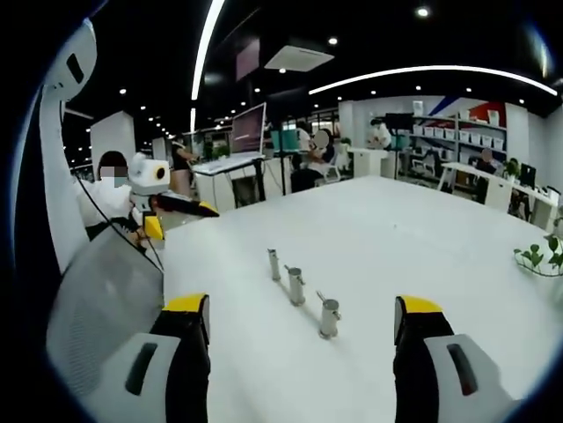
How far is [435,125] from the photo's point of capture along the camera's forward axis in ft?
11.640

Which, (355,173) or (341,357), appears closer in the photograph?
(341,357)

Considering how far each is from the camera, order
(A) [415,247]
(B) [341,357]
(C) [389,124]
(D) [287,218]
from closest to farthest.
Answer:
1. (B) [341,357]
2. (A) [415,247]
3. (D) [287,218]
4. (C) [389,124]

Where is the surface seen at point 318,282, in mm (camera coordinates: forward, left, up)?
(319, -45, -119)

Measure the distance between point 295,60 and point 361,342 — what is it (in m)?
3.827

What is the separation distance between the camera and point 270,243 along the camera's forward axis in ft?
1.496

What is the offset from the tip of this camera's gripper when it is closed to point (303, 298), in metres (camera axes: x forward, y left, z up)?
(0.147, -0.011, -0.067)

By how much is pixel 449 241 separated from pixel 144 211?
67.4cm

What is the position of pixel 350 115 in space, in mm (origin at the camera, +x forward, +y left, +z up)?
(5247, -1845, 3245)

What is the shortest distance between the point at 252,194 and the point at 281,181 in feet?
1.949

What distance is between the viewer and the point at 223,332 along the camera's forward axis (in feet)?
0.727

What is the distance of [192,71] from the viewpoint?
8.271 feet

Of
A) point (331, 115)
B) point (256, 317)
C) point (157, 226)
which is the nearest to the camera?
point (157, 226)

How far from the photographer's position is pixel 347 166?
3549 millimetres

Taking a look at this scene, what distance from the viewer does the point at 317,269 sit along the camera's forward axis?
353 millimetres

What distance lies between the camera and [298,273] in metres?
0.252

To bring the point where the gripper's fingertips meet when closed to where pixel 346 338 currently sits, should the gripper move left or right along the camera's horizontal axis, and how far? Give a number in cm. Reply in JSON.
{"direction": "right", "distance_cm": 6.7}

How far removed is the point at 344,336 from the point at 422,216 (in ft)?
1.683

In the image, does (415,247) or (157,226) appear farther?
(415,247)

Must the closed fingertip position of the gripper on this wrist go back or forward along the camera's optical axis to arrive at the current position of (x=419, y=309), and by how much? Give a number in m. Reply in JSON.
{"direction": "back", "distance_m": 0.018}

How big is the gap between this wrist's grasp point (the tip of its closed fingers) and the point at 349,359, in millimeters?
142

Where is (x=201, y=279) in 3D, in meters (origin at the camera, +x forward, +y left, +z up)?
(0.335, 0.190, -0.131)

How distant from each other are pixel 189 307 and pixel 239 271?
25.1 cm

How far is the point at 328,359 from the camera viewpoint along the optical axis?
0.179m

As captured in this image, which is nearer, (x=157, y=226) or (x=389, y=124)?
(x=157, y=226)

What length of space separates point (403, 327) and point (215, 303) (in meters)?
0.286

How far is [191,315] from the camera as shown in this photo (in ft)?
0.346
